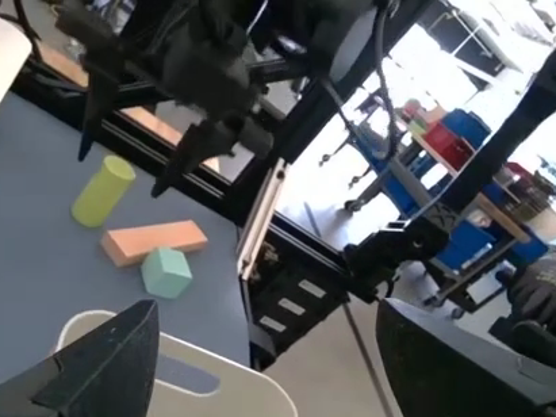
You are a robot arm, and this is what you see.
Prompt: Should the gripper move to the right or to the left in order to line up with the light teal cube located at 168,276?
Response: left

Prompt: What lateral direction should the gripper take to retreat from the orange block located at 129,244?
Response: right

